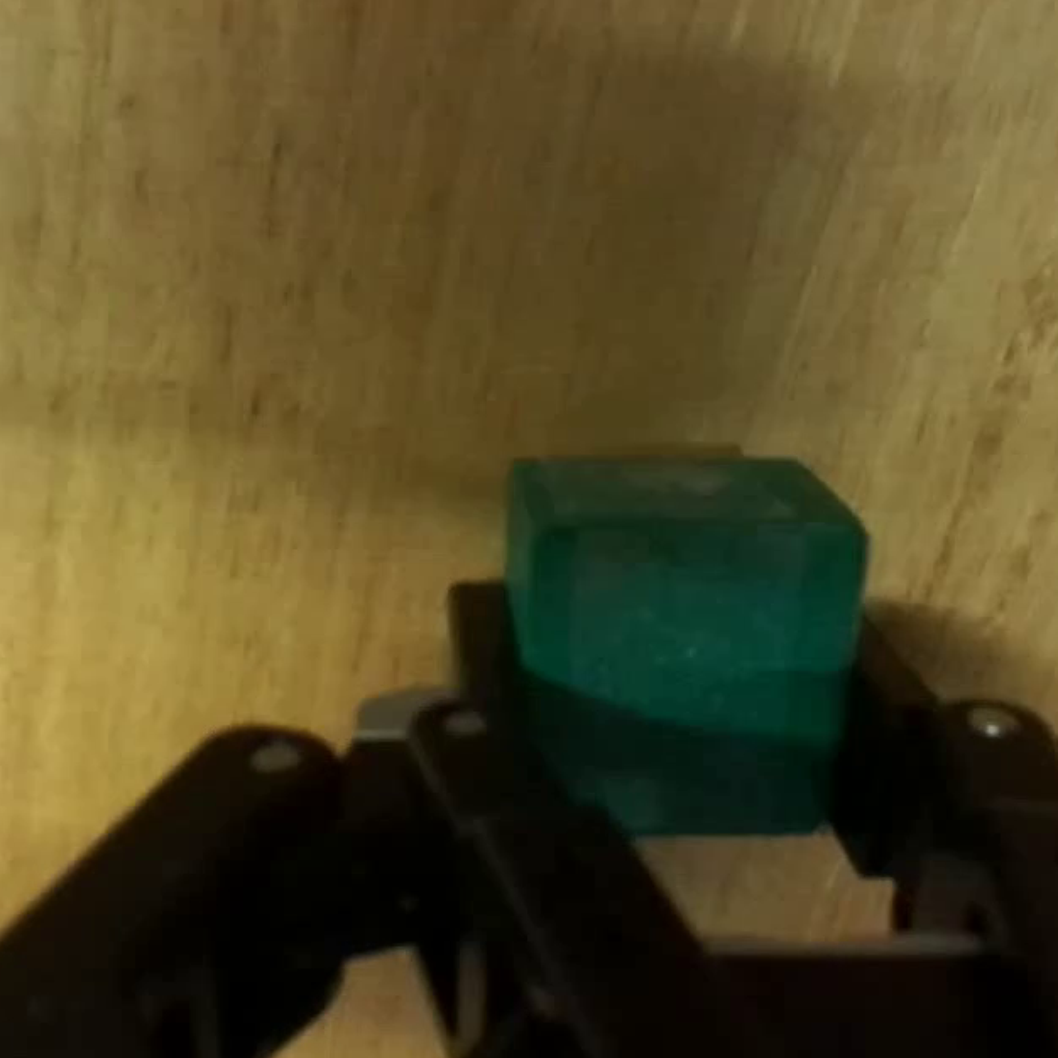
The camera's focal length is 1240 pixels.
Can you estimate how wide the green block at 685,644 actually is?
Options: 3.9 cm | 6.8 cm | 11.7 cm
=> 3.9 cm
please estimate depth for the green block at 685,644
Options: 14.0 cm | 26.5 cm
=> 14.0 cm
